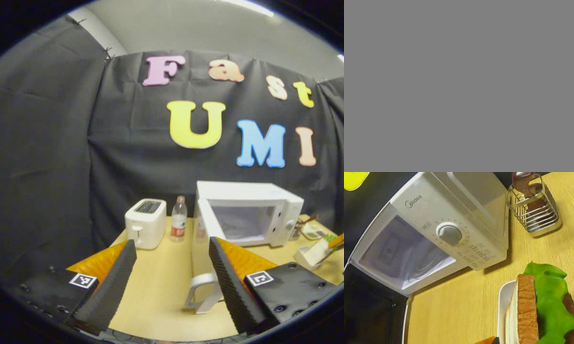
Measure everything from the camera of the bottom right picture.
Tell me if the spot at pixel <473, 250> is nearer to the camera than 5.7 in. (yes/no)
No.
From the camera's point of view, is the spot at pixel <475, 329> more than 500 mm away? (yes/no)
No.
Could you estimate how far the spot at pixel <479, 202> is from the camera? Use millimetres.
Approx. 341 mm.
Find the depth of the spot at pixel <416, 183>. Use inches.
Approx. 9.7 in.
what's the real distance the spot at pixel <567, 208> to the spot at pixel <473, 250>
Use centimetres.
Approx. 21.6 cm.
